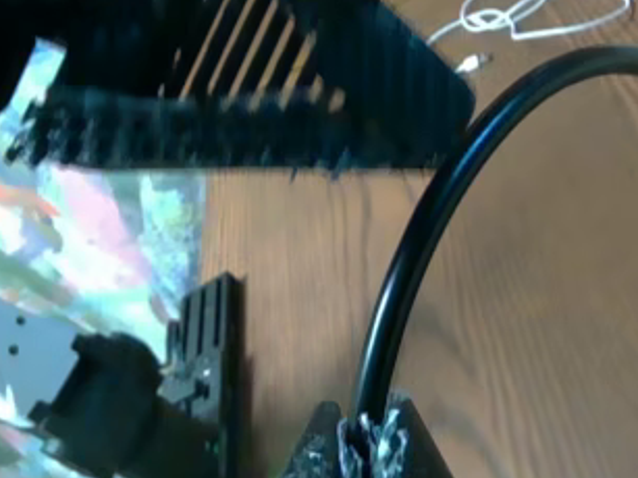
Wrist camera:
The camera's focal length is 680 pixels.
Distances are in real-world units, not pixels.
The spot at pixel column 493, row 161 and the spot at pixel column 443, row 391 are 8.5in apart.
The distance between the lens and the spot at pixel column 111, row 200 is 42.2in.
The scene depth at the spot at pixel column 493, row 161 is 22.8in.
